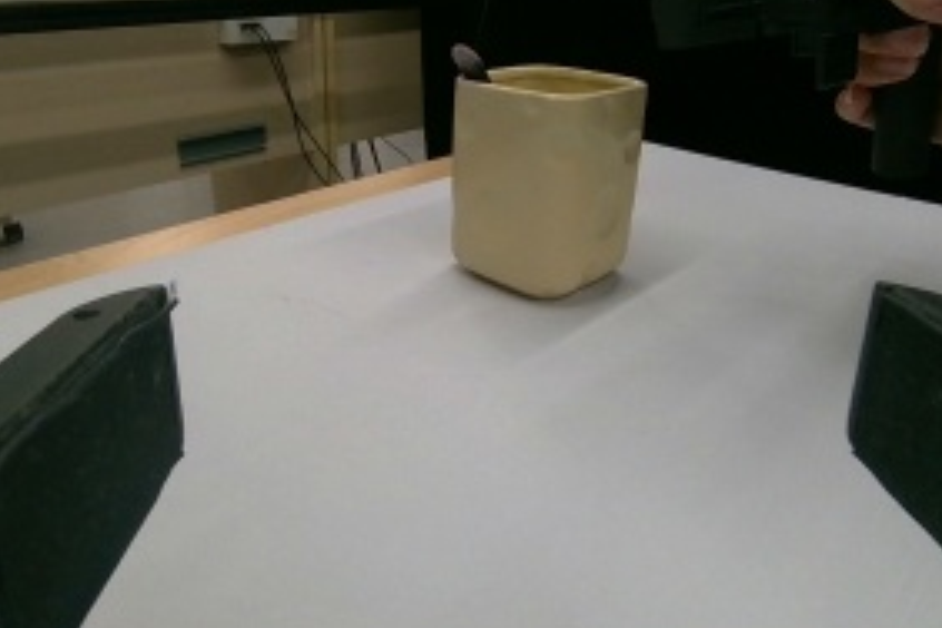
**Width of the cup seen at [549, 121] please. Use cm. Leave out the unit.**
9.6

